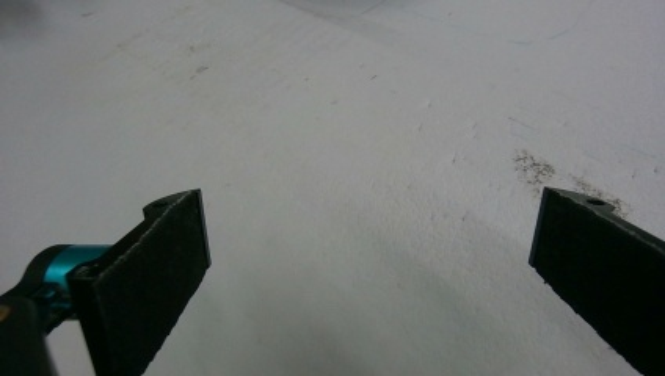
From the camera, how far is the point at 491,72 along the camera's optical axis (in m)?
0.206

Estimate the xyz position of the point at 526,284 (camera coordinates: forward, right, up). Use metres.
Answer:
(0.133, 0.076, -0.038)

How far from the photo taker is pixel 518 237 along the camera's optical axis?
0.144 metres

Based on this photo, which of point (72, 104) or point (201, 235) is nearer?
point (201, 235)

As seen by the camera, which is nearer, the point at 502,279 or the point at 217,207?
the point at 502,279

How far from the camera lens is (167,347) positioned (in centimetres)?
13.7

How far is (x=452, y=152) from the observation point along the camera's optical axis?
175mm

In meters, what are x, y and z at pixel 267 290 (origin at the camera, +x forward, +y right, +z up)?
(0.145, -0.028, -0.044)

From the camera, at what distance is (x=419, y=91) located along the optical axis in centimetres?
20.4

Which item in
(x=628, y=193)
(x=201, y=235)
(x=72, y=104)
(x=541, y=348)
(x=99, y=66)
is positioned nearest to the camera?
(x=201, y=235)

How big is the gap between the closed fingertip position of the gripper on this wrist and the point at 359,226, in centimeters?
4.6

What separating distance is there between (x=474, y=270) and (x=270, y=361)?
0.088 metres

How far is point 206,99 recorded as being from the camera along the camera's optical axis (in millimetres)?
226

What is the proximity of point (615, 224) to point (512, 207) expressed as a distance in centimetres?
8.2

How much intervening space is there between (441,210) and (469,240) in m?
0.018

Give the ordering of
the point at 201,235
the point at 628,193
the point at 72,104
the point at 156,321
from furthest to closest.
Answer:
the point at 72,104
the point at 628,193
the point at 201,235
the point at 156,321

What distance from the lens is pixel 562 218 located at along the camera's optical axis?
87 mm

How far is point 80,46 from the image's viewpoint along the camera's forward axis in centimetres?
29.6

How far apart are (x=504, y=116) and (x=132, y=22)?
32.3cm

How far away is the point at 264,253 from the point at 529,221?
11.8 cm

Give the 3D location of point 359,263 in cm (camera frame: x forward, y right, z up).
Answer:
(14.6, 1.2, -3.3)

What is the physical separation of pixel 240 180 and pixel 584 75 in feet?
0.668

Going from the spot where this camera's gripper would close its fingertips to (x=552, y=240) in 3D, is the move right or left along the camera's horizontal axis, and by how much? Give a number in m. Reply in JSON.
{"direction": "right", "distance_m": 0.050}

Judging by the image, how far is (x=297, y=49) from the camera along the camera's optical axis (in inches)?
9.73

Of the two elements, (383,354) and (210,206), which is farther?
(210,206)

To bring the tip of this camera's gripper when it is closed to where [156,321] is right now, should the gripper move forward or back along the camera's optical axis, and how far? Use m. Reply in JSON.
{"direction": "back", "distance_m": 0.044}

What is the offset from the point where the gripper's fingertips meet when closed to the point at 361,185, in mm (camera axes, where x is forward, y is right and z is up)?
(57, 6, 7)
